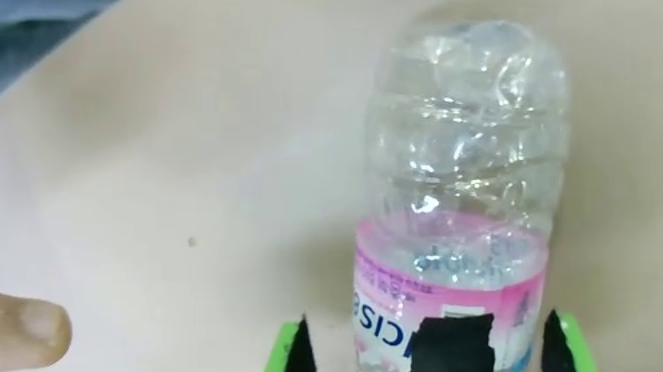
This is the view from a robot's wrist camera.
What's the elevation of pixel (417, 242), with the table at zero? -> 4.7 cm
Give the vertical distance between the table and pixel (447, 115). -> 4.3 cm
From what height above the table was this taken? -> 15.2 cm
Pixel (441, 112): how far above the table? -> 4.2 cm
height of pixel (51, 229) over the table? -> 0.0 cm
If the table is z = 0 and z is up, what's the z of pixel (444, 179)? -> 4.6 cm
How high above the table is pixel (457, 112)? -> 4.3 cm
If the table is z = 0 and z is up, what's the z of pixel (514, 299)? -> 4.5 cm
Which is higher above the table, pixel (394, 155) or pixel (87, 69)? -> pixel (394, 155)
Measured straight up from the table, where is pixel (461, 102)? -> 4.3 cm
